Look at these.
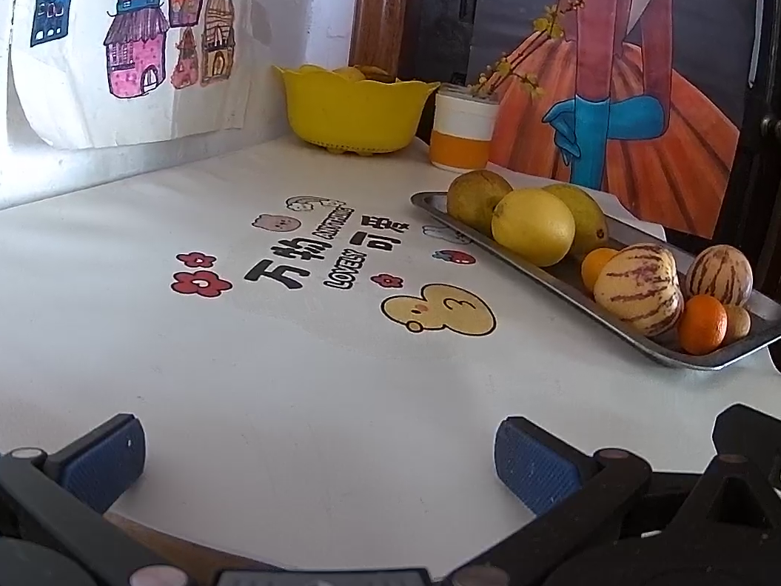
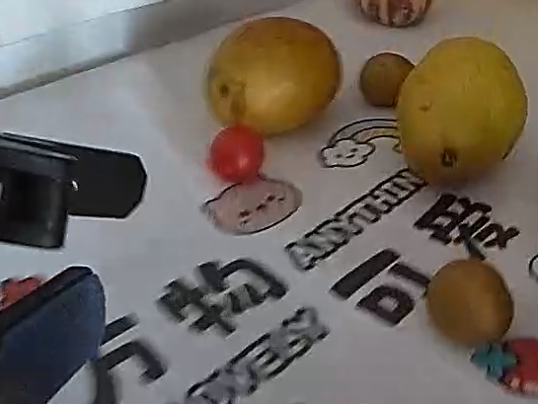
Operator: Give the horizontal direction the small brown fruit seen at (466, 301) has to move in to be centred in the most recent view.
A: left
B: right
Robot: A
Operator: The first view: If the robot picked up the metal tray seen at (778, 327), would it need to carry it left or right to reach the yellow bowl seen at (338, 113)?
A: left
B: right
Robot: A
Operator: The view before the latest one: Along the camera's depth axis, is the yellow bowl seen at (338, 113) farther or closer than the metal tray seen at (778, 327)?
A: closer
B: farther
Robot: B
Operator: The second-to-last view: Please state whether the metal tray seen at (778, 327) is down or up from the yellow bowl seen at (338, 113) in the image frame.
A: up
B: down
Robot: B
